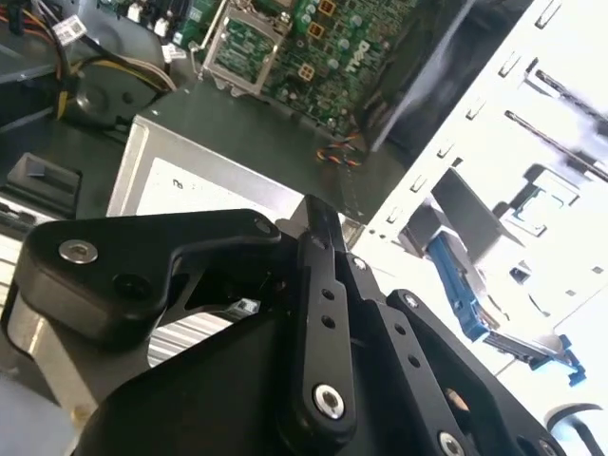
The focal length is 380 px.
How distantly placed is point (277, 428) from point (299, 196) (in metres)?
0.166

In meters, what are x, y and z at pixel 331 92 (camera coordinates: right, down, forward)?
(0.024, -0.117, 0.326)

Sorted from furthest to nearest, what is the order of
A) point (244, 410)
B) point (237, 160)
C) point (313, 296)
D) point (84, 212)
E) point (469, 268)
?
1. point (469, 268)
2. point (84, 212)
3. point (237, 160)
4. point (313, 296)
5. point (244, 410)

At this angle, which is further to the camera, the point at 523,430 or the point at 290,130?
the point at 290,130

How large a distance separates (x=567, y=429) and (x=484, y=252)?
8.019 ft

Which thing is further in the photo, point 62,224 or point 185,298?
point 185,298

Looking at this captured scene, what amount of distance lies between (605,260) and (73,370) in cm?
53.9

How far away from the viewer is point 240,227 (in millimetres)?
104

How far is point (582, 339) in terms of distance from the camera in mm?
503

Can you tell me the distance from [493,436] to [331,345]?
4.0cm

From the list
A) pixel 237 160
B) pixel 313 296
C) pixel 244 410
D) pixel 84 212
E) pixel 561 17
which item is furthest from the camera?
pixel 84 212

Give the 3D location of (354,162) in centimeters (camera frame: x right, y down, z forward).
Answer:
(3.9, -4.9, 28.8)

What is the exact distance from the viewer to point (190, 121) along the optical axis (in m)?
0.225

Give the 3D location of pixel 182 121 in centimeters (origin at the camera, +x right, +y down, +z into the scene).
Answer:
(-7.1, -6.2, 21.9)

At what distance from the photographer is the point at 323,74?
1.035 feet

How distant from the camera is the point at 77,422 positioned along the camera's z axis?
0.200 feet

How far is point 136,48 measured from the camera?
318 mm

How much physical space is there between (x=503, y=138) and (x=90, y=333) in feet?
1.234

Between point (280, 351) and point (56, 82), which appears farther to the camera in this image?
point (56, 82)

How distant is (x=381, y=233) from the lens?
0.704ft

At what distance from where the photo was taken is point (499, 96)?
0.572ft

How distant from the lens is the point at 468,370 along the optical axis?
91 mm

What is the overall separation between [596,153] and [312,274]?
0.387m
